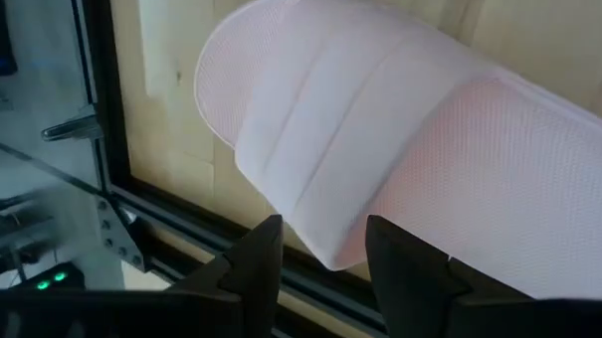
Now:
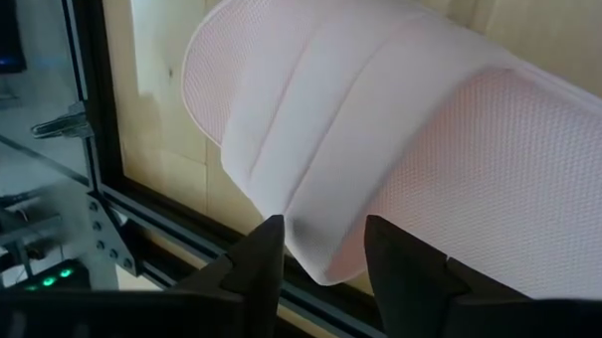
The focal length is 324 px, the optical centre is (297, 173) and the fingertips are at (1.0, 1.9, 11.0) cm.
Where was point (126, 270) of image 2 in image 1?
[135, 267]
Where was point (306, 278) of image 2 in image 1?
[313, 267]
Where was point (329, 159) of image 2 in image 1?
[338, 155]
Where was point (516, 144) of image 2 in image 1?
[508, 146]
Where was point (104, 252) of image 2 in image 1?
[113, 249]
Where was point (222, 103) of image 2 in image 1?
[232, 106]
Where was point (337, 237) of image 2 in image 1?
[345, 223]
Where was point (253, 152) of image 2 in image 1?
[267, 152]
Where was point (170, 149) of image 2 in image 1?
[178, 149]
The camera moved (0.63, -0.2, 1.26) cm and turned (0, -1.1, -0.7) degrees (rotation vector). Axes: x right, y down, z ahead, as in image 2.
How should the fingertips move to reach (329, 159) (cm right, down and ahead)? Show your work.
Same point in image 1: (338, 155)
Lens distortion: small
Without the rotation = (338, 155) rotated by (0, 1.1, 0.7) degrees = (345, 155)
Parallax in x = 345 − 329 = 16 px
Pixels from centre = 345 − 297 = 48 px
Depth = (focal length × move right − pixels from centre × move ahead) / parallax = (324 × 0.63 − 48 × 1.26) / 16 = (204.12 − 60.48) / 16 = 143.64 / 16 = 9.0 cm
Right of the camera = (x − centre x) × depth / focal length = (329 − 297) × 9.0 / 324 = 0.9 cm
Down from the camera = (y − centre y) × depth / focal length = (159 − 173) × 9.0 / 324 = -0.4 cm
From the fingertips = (right, down, depth) − fingertips = (0.9, -0.4, 9.0) − (1.0, 1.9, 11.0) = (-0.1, -2.3, -2.0) cm
If I closed now, would that point be between the fingertips? no
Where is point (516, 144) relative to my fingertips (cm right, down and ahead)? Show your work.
Same point in image 1: (508, 146)
Lens distortion: small
Without the rotation = (508, 146) rotated by (0, 1.1, 0.7) degrees = (517, 148)
Parallax in y = 148 − 144 = 4 px, too small to triangulate
Depth by eye ≈ 12.0 cm
Right of the camera ≈ 8.3 cm
Down from the camera ≈ -1.1 cm
From the fingertips = (right, down, depth) − fingertips = (8.3, -1.1, 12.0) − (1.0, 1.9, 11.0) = (7.3, -3.0, 1.0) cm
If I closed now, would that point be between the fingertips? no
